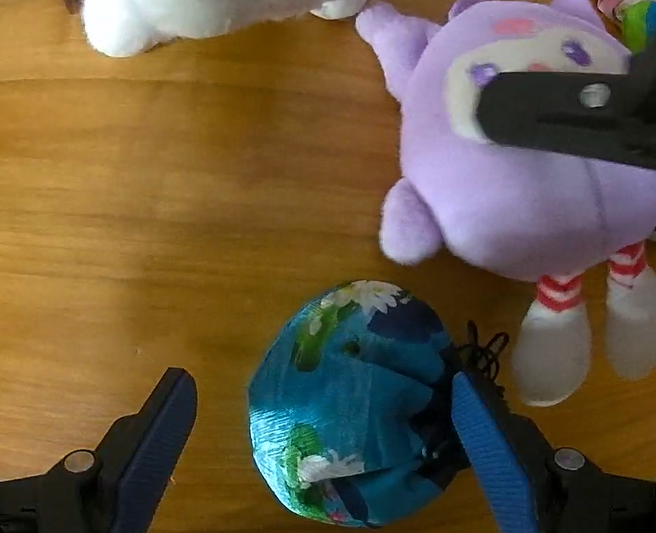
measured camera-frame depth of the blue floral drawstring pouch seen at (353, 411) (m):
0.10
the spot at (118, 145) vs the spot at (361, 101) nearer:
spot at (118, 145)
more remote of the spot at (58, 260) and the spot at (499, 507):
spot at (58, 260)
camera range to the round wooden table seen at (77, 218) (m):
0.12
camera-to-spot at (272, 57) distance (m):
0.13
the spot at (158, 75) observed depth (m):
0.12
